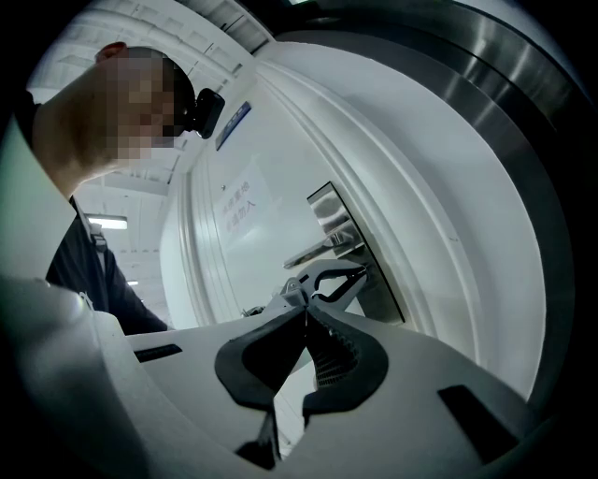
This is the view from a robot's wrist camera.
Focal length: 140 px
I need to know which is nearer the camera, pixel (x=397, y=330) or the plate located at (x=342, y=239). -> pixel (x=397, y=330)
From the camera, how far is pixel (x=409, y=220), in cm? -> 18.9
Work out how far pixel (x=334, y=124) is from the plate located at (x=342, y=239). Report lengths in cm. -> 24.7
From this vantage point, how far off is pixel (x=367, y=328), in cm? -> 6.9
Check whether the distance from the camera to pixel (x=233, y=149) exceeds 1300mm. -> no
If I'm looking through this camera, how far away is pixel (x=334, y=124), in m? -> 0.253
